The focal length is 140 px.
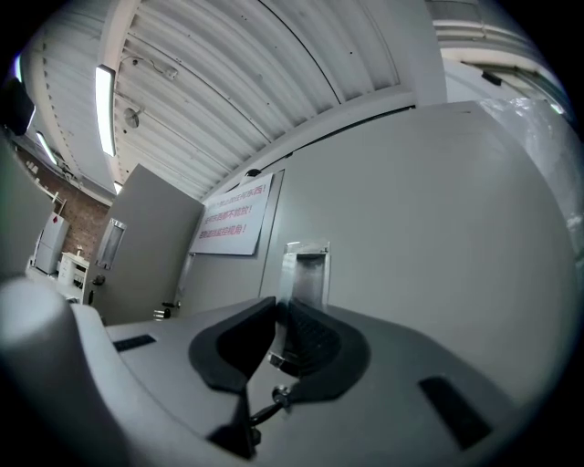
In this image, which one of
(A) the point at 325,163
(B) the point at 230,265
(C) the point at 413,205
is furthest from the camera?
(B) the point at 230,265

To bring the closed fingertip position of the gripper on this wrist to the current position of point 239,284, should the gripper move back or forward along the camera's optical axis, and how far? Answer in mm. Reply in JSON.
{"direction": "forward", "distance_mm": 65}

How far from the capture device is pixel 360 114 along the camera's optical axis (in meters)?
0.726

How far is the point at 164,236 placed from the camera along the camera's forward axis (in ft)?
0.915

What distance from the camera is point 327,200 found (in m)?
0.143

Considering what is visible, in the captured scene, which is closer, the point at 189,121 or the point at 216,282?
the point at 216,282

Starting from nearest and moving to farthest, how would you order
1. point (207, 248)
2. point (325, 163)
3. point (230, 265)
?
point (325, 163) → point (230, 265) → point (207, 248)

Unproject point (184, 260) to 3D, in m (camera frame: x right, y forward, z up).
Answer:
(-0.252, 0.295, -0.068)

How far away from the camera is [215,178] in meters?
1.810

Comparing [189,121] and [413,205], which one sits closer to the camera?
[413,205]

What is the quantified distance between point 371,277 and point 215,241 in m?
0.252

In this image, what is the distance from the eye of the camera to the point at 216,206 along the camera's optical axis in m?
0.308

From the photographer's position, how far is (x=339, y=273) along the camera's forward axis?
10.5cm

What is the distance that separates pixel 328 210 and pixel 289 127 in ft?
4.351

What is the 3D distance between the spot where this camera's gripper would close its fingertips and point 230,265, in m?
0.119

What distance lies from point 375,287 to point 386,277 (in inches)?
0.41

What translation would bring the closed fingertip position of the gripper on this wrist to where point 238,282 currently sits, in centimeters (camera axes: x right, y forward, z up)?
(-5.7, 6.7, -1.3)

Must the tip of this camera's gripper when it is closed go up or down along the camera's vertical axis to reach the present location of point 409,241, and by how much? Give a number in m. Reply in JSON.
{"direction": "up", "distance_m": 0.047}

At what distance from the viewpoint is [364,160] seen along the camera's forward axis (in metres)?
0.132

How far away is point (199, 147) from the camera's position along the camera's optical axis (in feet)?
4.289

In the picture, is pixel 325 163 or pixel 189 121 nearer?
pixel 325 163

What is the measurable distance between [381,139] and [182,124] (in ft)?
5.949

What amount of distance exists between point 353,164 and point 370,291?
132 millimetres

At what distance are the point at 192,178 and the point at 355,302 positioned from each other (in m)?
2.459

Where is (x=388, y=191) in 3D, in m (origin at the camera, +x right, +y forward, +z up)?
(0.089, 0.103, 0.036)

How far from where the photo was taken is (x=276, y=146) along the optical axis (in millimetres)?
1136

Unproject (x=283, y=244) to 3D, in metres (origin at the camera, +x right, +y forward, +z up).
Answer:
(-0.004, 0.156, -0.013)
